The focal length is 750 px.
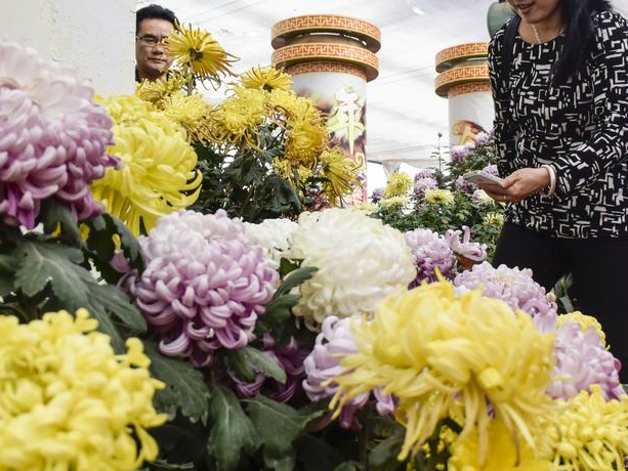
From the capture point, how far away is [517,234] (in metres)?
1.78

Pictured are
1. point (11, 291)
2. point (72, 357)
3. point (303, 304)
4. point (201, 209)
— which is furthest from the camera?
point (201, 209)

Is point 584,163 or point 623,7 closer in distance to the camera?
point 584,163

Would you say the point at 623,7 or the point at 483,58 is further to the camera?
the point at 623,7

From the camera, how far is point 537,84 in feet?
5.48

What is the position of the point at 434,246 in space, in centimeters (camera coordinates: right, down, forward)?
(15, 1, 90)

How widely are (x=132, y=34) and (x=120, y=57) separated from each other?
0.05m

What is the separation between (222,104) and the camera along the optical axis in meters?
1.25

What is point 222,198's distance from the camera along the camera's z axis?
1.37 metres

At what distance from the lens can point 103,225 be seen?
1.83 ft

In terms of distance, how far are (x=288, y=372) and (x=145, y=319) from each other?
133mm

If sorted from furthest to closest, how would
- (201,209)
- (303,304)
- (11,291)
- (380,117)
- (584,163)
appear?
(380,117) > (584,163) > (201,209) > (303,304) > (11,291)

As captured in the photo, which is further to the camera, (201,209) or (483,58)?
(483,58)

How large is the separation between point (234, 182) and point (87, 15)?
36cm

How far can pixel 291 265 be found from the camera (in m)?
0.68

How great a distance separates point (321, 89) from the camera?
3.72 m

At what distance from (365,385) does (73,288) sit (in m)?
0.19

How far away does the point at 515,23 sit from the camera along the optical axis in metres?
1.78

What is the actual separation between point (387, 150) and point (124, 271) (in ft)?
40.9

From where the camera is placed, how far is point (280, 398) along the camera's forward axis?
0.64 metres

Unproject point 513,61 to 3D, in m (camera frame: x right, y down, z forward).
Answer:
(0.47, -0.41, 1.74)

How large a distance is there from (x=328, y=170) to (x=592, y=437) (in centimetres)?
100

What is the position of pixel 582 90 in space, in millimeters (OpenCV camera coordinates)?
(588, -317, 1607)
